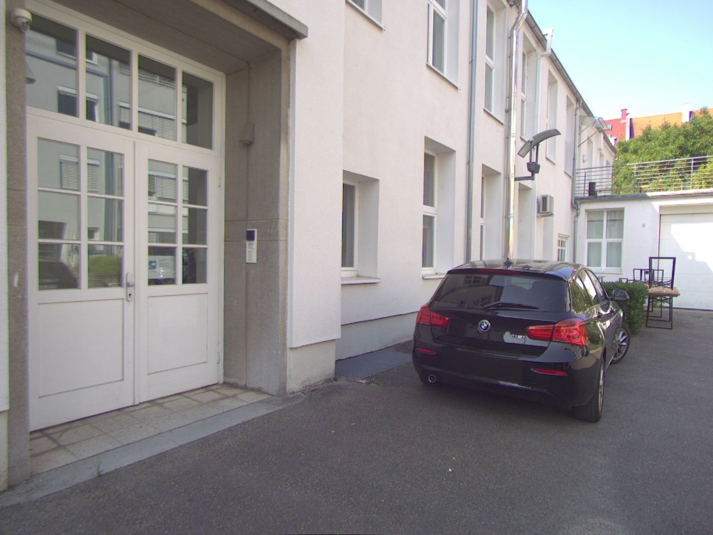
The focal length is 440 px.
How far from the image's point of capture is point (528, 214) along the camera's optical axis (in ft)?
44.2

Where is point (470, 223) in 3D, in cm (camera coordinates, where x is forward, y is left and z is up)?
(978, -249, 93)

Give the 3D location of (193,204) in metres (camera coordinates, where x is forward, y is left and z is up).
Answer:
(4.40, 1.67, 0.62)

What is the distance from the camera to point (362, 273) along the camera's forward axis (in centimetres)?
683

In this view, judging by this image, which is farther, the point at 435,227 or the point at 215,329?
the point at 435,227

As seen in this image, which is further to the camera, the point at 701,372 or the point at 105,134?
the point at 701,372

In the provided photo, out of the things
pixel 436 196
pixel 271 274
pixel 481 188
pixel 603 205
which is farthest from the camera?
pixel 603 205

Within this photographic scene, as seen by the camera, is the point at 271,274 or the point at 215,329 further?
the point at 215,329

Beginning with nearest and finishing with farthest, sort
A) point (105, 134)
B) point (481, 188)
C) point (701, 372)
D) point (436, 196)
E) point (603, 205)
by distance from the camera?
point (105, 134) → point (701, 372) → point (436, 196) → point (481, 188) → point (603, 205)

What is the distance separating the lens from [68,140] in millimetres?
3425

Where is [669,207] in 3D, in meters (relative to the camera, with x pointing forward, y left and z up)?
(16.99, -11.60, 2.11)

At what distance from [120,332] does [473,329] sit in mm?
3175

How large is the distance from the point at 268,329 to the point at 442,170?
5.94 m

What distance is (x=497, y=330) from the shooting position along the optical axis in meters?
3.99

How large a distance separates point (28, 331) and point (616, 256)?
19297mm

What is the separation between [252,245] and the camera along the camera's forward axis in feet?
14.6

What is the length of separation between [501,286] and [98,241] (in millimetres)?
3823

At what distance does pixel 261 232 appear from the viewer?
4.38 meters

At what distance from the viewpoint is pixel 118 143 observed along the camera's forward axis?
3729 millimetres

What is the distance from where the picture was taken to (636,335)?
8.63 m

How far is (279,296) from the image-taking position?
437cm

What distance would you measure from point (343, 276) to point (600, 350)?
13.4 feet

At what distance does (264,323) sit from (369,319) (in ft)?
8.37
